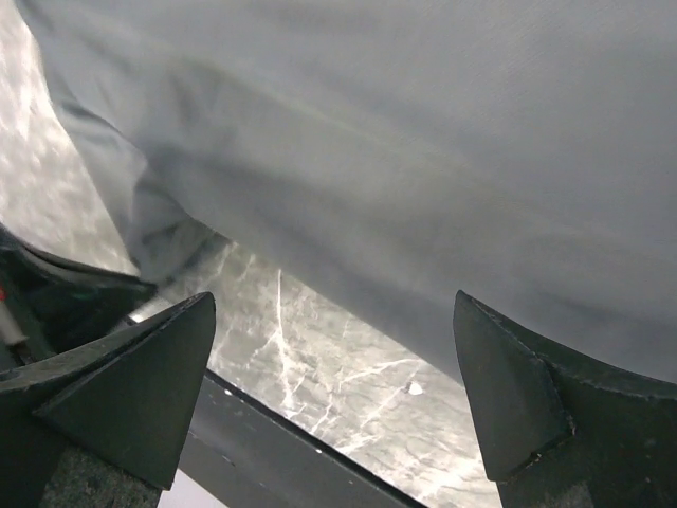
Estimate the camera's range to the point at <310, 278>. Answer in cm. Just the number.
23.0
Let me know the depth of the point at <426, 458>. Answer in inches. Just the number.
8.8
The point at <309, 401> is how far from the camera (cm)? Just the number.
25.9
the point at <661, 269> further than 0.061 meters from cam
yes
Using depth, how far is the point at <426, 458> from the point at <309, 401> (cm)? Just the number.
7.7
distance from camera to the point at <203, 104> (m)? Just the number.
0.233
